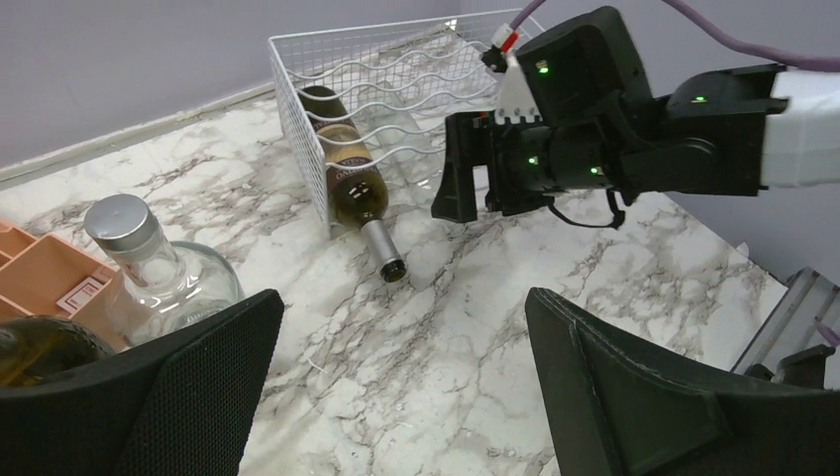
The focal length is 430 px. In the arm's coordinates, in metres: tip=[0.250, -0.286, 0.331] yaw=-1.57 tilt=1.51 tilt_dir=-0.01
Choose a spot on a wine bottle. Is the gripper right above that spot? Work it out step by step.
Wine bottle: pixel (48, 344)
Going straight down, the gripper lands at: (364, 462)
Error right in the picture ≈ -0.177 m
Error up in the picture ≈ 0.019 m
Picture right, in the arm's axes = (cos(yaw), sin(yaw)) = (cos(-1.57), sin(-1.57)) = (0.001, -1.000)
Picture up, in the arm's axes = (-sin(yaw), cos(yaw)) = (1.000, 0.001)
Move = error right × picture right + error up × picture up = -0.177 × (0.001, -1.000) + 0.019 × (1.000, 0.001) = (0.019, 0.177) m
New position = tip + move = (0.250, -0.286) + (0.019, 0.177) = (0.269, -0.109) m
Length of the move = √(0.019² + 0.177²) = 0.178 m
Lined up (within 0.02 m)? 0.178 ≥ 0.02, so no
